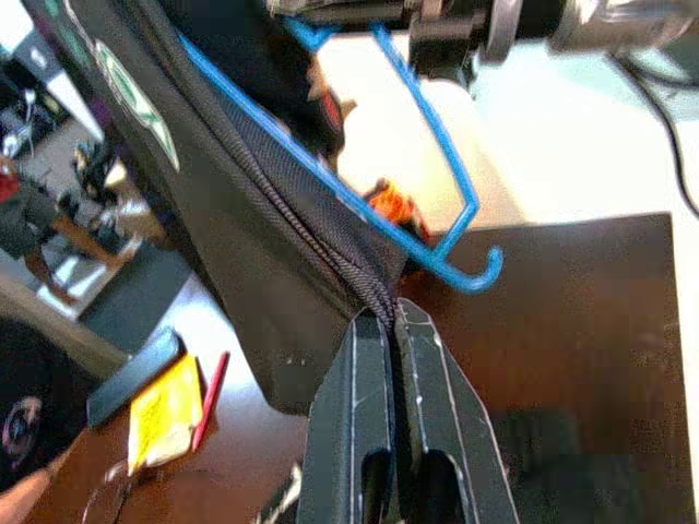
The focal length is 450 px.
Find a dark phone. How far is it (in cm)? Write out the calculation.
Position in the image: (154, 359)
Opposite edges: (87, 418), (178, 336)
Size in the image = √((178 - 87)² + (418 - 336)²) = 122 px
Physical size ≈ 19.0 cm
Depth = focal length × physical size / size in the image = 450 × 19.0 / 122 = 70.1 cm
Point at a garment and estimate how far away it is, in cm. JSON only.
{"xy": [45, 388], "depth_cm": 79.9}
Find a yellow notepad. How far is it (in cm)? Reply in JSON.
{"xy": [166, 412], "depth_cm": 59.1}
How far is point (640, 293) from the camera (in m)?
0.393
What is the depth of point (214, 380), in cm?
58.9
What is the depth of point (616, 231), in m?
0.445
